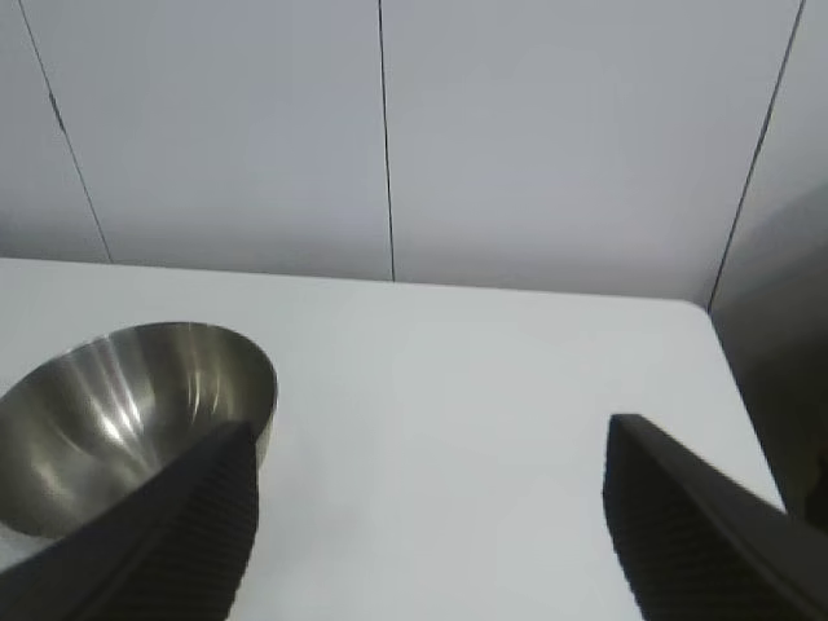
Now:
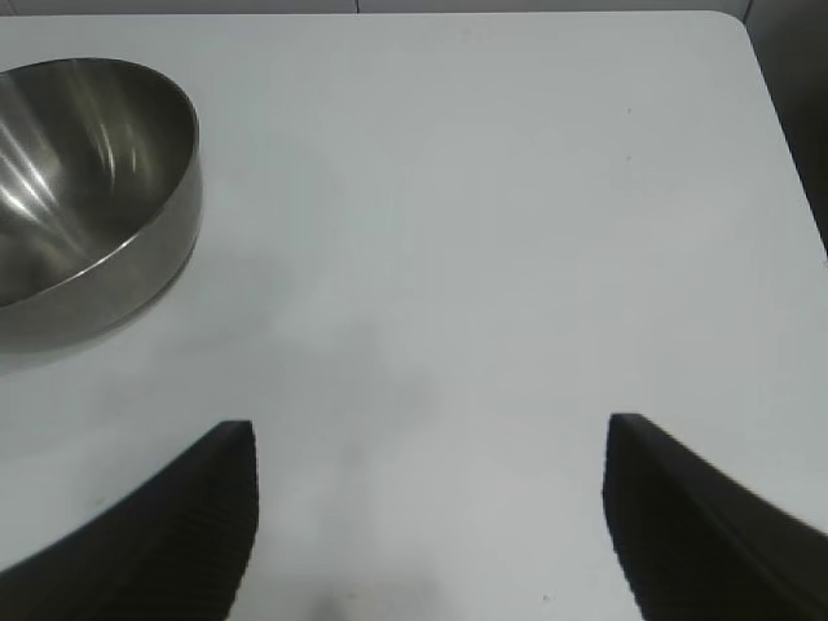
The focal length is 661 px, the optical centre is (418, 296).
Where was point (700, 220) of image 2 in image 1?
hidden
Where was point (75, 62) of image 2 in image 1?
[187, 325]
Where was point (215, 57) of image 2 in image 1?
[279, 314]
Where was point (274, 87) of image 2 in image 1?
[326, 343]
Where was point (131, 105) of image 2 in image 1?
[222, 359]
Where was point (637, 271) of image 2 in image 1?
hidden
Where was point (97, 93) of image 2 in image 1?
[197, 348]
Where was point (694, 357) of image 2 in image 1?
hidden
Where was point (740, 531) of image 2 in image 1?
on the gripper
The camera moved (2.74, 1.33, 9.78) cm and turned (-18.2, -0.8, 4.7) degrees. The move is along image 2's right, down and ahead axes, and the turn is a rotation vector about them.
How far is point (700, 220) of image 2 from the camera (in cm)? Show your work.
Same point in image 1: hidden, so can't triangulate
Depth by eye ~ 40.4 cm
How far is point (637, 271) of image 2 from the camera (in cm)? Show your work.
Same point in image 1: hidden, so can't triangulate
Depth by eye ~ 38.2 cm
